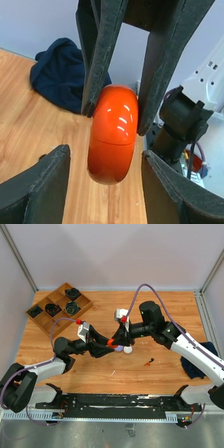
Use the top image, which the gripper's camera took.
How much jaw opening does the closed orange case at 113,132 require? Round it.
2 centimeters
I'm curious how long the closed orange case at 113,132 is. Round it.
4 centimeters
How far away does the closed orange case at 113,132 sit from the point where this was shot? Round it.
11 centimeters
